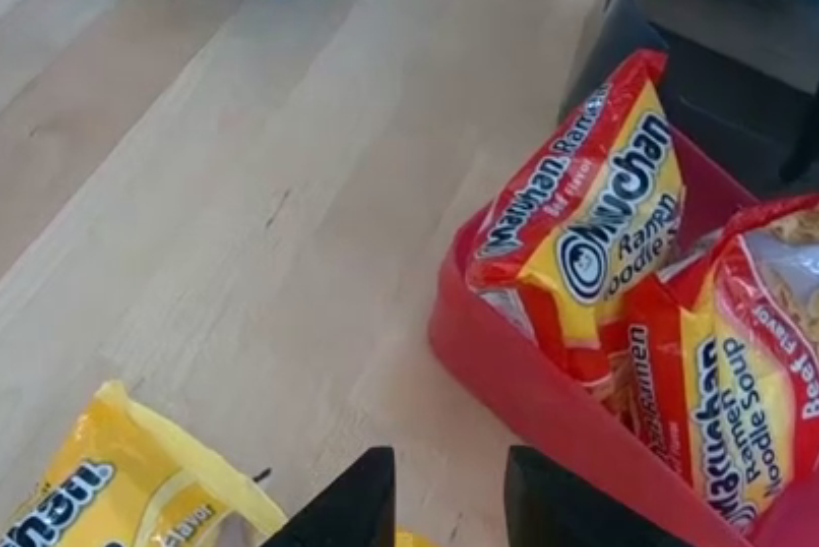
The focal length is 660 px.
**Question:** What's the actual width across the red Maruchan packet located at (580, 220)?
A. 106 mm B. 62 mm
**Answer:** B.

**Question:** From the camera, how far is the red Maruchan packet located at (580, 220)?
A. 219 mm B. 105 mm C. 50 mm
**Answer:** A.

